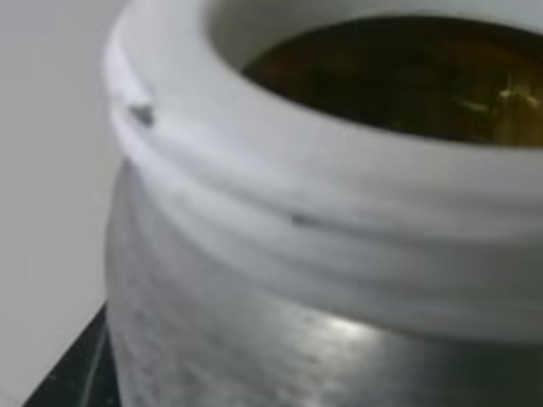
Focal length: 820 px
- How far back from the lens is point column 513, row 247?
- Approximately 64 millimetres.
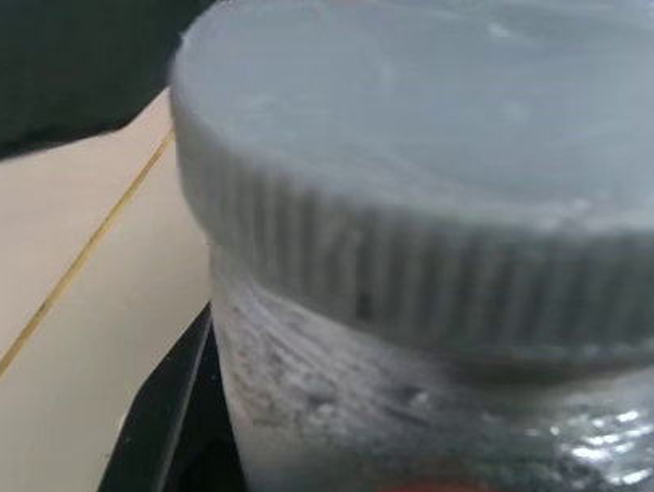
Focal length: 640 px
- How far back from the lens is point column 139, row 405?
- Approximately 67 millimetres.
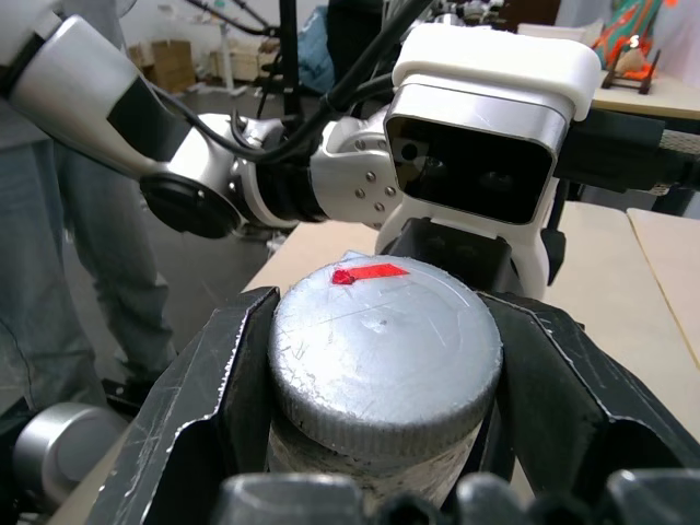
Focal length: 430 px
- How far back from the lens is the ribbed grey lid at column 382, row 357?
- Approximately 77 millimetres.
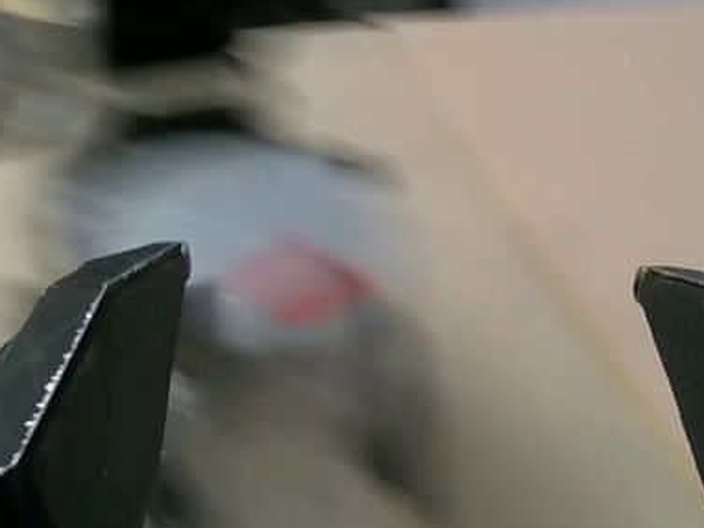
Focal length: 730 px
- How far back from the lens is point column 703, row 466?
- Approximately 89 millimetres.
